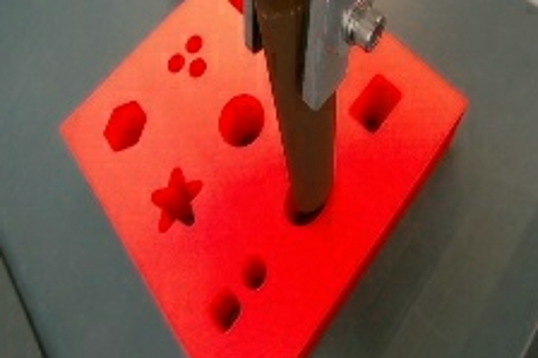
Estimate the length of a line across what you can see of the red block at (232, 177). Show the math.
True size ≈ 23.9 cm
Edge pixels: (101, 84), (363, 270)
Size in the image = √((363 − 101)² + (270 − 84)²) = 321 px
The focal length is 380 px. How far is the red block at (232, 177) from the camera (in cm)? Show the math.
Depth = focal length × true size ÷ size in the image = 380 × 23.9 ÷ 321 = 28.3 cm
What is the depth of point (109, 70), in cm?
39.1
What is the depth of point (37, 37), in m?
0.423
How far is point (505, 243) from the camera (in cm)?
27.9
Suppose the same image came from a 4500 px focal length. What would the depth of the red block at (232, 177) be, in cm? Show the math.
Depth = focal length × true size ÷ size in the image = 4500 × 23.9 ÷ 321 = 335.0 cm
